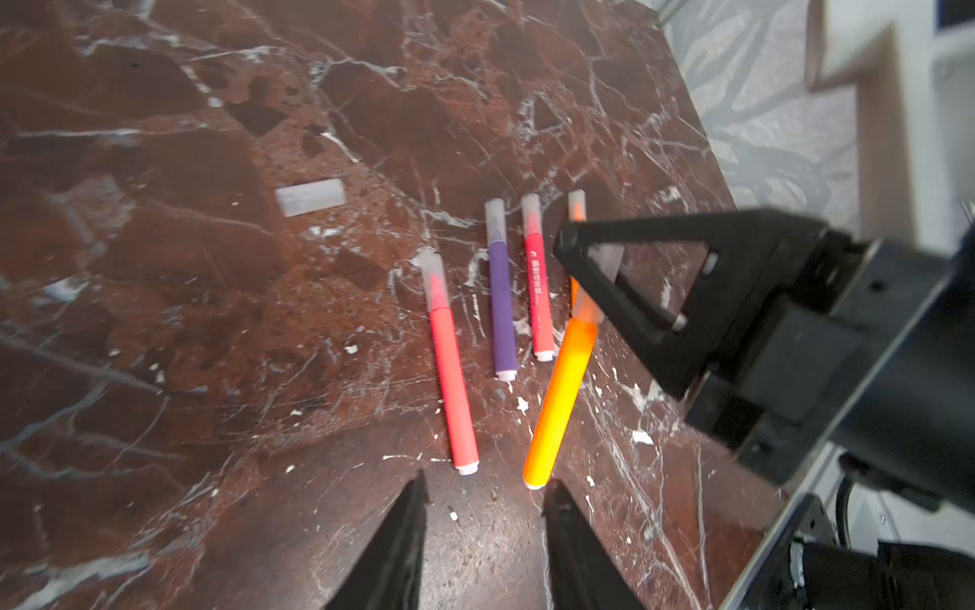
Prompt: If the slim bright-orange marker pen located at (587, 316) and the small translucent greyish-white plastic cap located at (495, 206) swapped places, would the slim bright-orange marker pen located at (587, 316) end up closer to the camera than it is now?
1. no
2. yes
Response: 1

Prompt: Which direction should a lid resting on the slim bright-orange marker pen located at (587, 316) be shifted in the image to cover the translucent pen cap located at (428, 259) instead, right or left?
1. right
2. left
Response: 2

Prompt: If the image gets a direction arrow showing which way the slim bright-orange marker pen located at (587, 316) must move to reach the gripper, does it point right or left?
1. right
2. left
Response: 2

